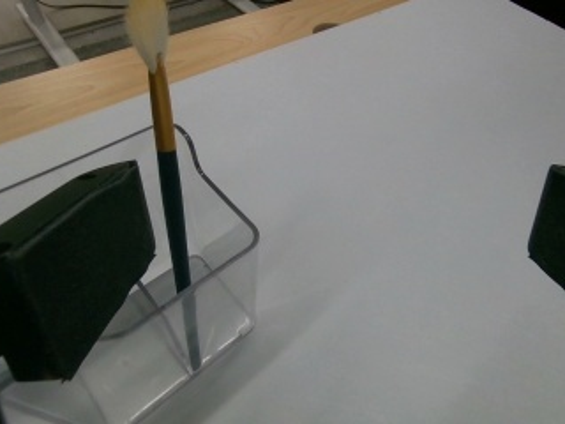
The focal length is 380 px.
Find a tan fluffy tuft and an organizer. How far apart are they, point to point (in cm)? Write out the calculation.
Tan fluffy tuft: pixel (147, 18), depth ≈ 12.3 cm
Organizer: pixel (136, 368), depth ≈ 13.8 cm
Difference in the image plane ≈ 12.0 cm
Depth difference = 13.8 - 12.3 = 1.5 cm
Distance = √(difference in the image plane² + depth difference²) = √(12.0² + 1.5²) = 12.1 cm
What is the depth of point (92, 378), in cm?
12.1
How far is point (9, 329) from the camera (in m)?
0.057
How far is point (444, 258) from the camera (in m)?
0.251
